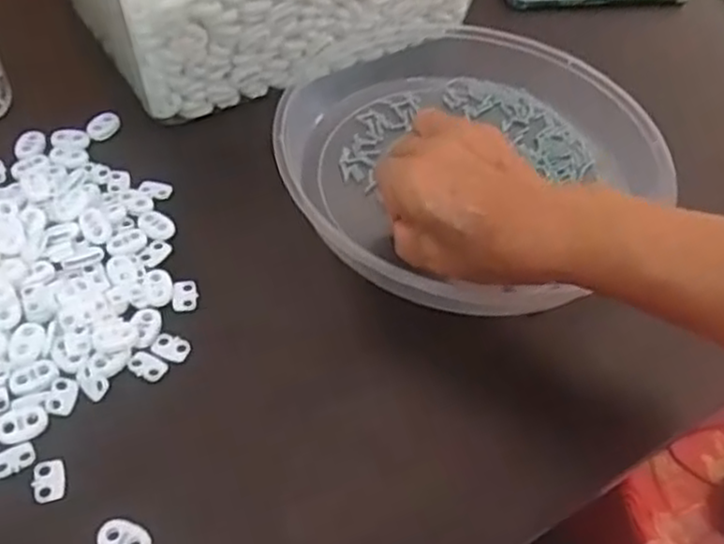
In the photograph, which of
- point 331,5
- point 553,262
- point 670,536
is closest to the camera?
point 553,262

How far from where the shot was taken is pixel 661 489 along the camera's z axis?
68.8cm

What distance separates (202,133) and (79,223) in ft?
0.376

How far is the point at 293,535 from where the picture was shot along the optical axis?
43.1 centimetres

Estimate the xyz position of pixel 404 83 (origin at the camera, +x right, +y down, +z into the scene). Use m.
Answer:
(0.030, -0.135, 0.529)

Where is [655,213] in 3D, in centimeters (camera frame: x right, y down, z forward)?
(13.4, -2.7, 33.4)

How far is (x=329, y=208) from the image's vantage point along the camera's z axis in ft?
1.450

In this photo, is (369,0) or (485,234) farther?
(369,0)

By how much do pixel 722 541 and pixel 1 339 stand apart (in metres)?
0.622

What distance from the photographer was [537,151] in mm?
492

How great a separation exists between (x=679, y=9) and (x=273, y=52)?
38.1 cm

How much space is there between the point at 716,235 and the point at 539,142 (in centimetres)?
19.5

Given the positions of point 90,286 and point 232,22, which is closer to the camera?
point 90,286

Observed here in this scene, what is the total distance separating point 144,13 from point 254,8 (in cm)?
6.6

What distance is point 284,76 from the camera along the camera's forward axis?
19.64 inches

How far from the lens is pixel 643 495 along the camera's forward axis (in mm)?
683

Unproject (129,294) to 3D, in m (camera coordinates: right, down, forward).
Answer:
(-0.121, 0.012, 0.383)

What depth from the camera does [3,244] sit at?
38.4 cm

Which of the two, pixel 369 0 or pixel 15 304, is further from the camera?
pixel 369 0

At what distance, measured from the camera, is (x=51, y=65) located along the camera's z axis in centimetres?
59.5

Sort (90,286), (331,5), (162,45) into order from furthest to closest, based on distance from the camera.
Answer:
(331,5) → (162,45) → (90,286)

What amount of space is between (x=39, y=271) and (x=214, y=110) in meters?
0.167

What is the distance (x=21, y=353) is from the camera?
0.353 meters
